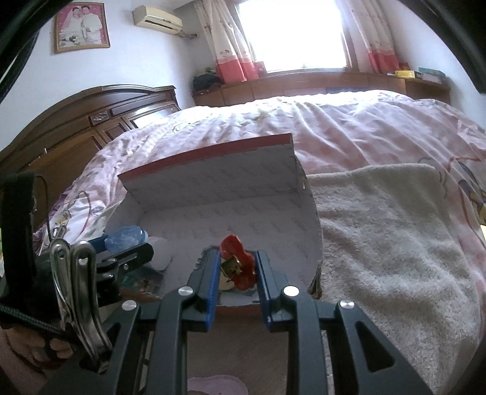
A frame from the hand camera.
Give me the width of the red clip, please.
22 millimetres.
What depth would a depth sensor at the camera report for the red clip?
116 millimetres.
